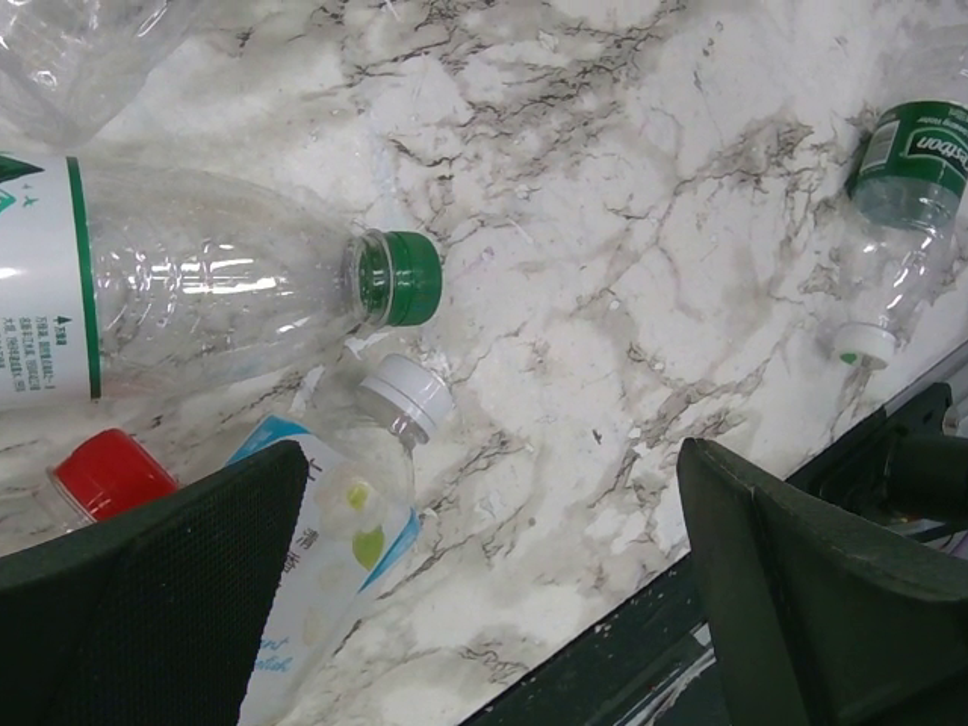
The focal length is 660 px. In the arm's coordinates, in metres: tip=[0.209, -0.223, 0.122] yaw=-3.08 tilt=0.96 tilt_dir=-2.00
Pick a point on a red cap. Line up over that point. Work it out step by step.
Red cap: pixel (112, 477)
Going straight down, the gripper lands at: (361, 413)
Error right in the image ~ -0.071 m
Error up in the image ~ -0.011 m
Image right, in the arm's axes = (cos(yaw), sin(yaw)) = (cos(-3.08), sin(-3.08)) = (-0.998, -0.062)
Image up, in the arm's axes = (-sin(yaw), cos(yaw)) = (0.062, -0.998)
Move = error right * image right + error up * image up = -0.071 * (-0.998, -0.062) + (-0.011) * (0.062, -0.998) = (0.070, 0.015) m
Target = tip + move = (0.209, -0.223) + (0.070, 0.015) = (0.279, -0.208) m
Length of the move = sqrt(0.070**2 + 0.015**2) = 0.072 m
Lined up to begin with (within 0.02 m)? 0.072 >= 0.02, so no
